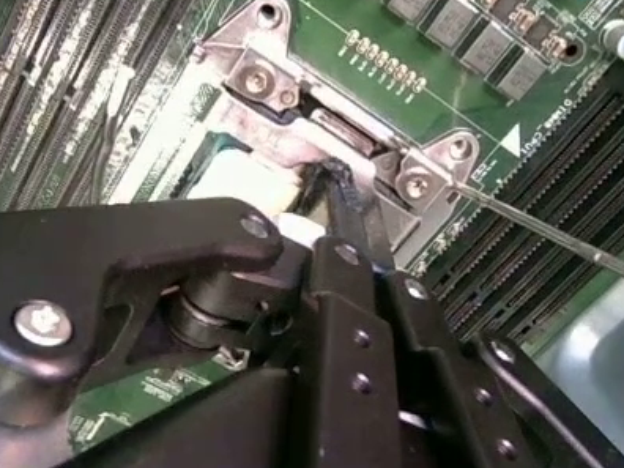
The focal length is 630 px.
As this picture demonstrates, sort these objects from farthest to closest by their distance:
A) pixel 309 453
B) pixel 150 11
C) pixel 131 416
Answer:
pixel 131 416, pixel 150 11, pixel 309 453

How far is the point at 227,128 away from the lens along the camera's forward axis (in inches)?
5.76

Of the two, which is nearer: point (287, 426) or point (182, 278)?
point (287, 426)

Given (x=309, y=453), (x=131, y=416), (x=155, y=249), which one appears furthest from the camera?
(x=131, y=416)

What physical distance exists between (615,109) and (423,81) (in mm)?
48

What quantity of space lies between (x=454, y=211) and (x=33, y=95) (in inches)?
4.26

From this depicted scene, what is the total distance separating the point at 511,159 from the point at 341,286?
0.07m

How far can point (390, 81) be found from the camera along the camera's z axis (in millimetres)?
150

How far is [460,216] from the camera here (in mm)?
167

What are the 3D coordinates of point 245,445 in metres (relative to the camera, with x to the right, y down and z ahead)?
(-0.008, 0.026, 0.076)

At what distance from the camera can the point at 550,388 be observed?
0.12 metres

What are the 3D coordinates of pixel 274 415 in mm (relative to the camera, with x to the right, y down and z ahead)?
(-5, 24, 83)

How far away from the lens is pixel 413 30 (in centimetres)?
14.5

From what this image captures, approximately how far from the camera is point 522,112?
15.4 cm

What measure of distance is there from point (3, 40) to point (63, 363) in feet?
0.33

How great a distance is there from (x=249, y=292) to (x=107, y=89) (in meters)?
0.07

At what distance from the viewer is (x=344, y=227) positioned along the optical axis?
14.3cm

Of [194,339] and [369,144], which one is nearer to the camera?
[194,339]

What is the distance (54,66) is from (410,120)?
3.33 inches

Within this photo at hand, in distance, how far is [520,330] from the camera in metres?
0.18

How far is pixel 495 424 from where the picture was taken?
0.09 metres

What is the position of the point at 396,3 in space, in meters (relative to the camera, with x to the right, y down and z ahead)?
(0.018, -0.049, 0.135)
